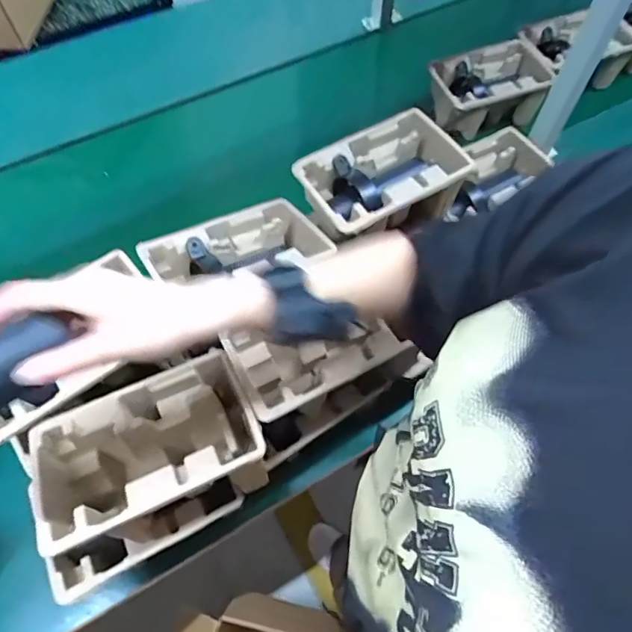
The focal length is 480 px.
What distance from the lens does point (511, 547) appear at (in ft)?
0.804

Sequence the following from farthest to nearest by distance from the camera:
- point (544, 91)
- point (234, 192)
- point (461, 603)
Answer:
point (234, 192)
point (544, 91)
point (461, 603)

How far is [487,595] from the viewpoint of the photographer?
250mm

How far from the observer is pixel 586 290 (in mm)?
240

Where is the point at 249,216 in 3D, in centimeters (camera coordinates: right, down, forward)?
(-9.6, -14.4, 68.8)

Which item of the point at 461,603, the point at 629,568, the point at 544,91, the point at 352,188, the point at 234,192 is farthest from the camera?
the point at 234,192

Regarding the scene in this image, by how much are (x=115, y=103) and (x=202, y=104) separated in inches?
22.32

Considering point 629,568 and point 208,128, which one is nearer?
point 629,568

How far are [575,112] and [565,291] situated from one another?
39.06 inches

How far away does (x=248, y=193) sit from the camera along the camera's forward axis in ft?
4.967

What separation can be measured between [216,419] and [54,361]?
0.274 meters

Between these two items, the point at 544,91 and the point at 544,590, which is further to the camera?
the point at 544,91

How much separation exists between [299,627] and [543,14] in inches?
77.85

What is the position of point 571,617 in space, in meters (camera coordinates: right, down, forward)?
(0.116, 0.137, 0.216)

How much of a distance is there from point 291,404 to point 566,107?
2.883 ft

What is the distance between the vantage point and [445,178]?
26.05 inches

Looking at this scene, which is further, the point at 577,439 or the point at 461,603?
the point at 461,603

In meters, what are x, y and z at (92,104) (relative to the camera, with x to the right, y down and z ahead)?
(-0.725, -0.686, 1.546)

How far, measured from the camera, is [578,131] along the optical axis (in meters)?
1.058

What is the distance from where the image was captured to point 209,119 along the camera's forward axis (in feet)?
3.999

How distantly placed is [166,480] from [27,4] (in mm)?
1368

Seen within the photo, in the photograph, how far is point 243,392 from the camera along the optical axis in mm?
506

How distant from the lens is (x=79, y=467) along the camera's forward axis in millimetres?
540
